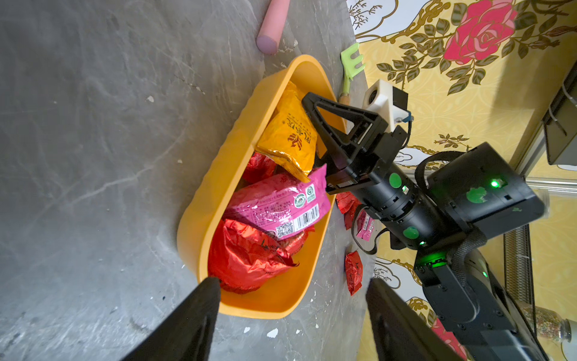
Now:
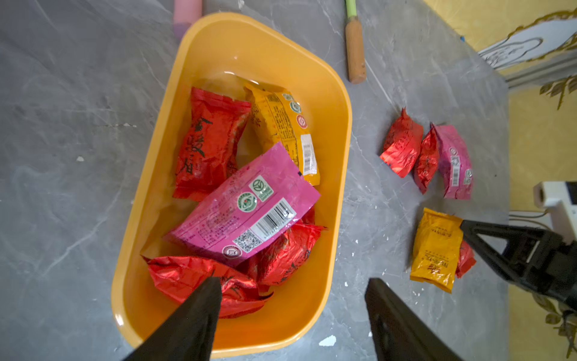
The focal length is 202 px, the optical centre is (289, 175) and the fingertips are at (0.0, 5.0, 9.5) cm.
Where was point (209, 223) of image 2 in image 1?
[266, 209]
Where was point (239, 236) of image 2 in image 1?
[282, 225]
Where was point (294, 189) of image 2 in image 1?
[323, 200]
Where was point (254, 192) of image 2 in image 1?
[306, 194]
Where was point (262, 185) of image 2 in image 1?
[312, 191]
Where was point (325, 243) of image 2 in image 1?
[310, 244]
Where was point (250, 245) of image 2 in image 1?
[285, 232]
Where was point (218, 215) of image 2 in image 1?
[275, 204]
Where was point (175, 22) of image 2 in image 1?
[266, 34]
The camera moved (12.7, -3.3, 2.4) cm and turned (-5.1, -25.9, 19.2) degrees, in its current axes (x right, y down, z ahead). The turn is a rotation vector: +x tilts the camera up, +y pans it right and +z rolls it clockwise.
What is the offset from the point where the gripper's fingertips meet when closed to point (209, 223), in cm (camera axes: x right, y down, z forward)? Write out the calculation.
In image 1: (266, 209)
Lens distortion: small
Corrected for the turn = (266, 209) rotated by (5.1, 25.9, -19.2) degrees = (369, 182)
Parallax in x = 369 - 209 = 160 px
Pixels from centre = 369 - 289 = 80 px
Depth = (focal length × move right - pixels from centre × move ahead) / parallax = (202 × 12.7 - 80 × 2.4) / 160 = (2565.4 - 192) / 160 = 2373.4 / 160 = 14.8 cm
Right of the camera ≈ -5.9 cm
Down from the camera ≈ 3.3 cm
Offset = (right, down, depth) - fingertips = (-5.9, 3.3, 14.8) - (0.0, 5.0, 9.5) = (-5.9, -1.7, 5.3) cm
Between the fingers? no
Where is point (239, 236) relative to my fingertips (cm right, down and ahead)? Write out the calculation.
In image 1: (282, 225)
Lens distortion: small
Corrected for the turn = (282, 225) rotated by (5.1, 25.9, -19.2) degrees = (392, 194)
Parallax in x = 392 - 239 = 153 px
Pixels from centre = 392 - 289 = 103 px
Depth = (focal length × move right - pixels from centre × move ahead) / parallax = (202 × 12.7 - 103 × 2.4) / 153 = (2565.4 - 247.2) / 153 = 2318.2 / 153 = 15.2 cm
Right of the camera ≈ -3.7 cm
Down from the camera ≈ 4.3 cm
Offset = (right, down, depth) - fingertips = (-3.7, 4.3, 15.2) - (0.0, 5.0, 9.5) = (-3.7, -0.7, 5.7) cm
Between the fingers? no
